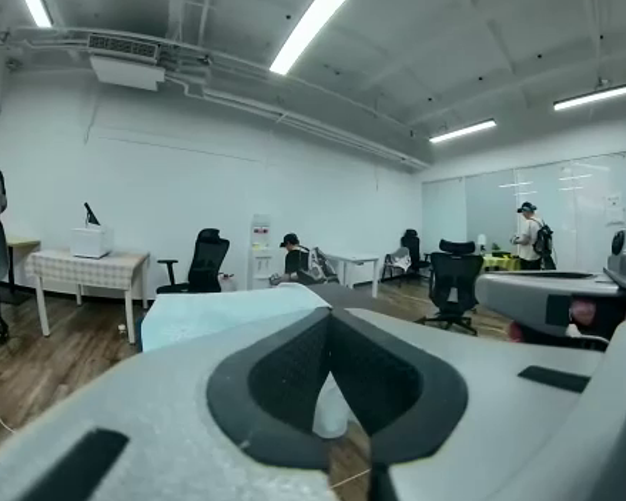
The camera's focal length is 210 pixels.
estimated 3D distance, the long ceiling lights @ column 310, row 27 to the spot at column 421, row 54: 6.1 feet
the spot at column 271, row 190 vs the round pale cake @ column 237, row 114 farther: no round pale cake in this image
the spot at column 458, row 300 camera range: 5.9 feet
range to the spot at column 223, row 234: 8.6 feet
